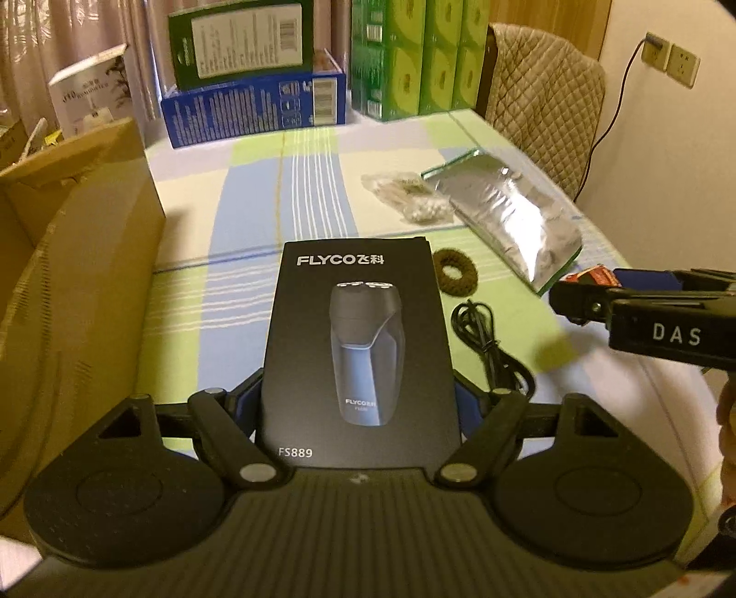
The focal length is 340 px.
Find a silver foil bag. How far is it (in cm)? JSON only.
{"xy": [509, 215], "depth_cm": 30.9}
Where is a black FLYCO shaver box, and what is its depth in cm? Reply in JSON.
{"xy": [359, 340], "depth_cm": 14.1}
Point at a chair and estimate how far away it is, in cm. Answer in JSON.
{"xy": [543, 101], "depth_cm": 63.9}
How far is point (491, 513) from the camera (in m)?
0.047
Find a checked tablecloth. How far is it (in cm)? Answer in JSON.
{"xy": [284, 193], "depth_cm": 37.2}
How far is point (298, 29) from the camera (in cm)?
36.4
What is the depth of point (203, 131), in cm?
44.5
